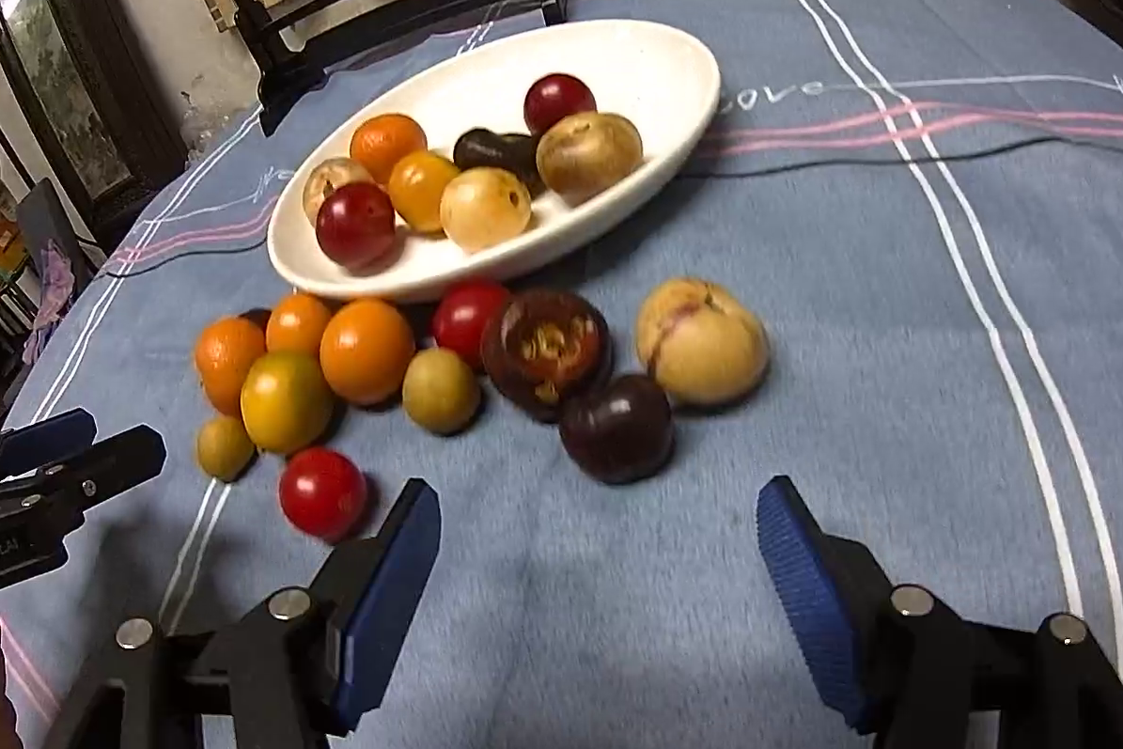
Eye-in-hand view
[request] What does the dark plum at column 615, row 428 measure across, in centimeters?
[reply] 3.1
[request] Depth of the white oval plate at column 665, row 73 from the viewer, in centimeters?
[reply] 29.7
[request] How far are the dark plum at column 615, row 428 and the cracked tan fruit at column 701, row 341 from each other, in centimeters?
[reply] 3.3
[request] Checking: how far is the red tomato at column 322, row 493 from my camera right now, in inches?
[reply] 6.3
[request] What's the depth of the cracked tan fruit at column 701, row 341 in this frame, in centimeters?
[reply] 15.5
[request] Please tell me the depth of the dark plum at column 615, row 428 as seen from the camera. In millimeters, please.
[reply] 153
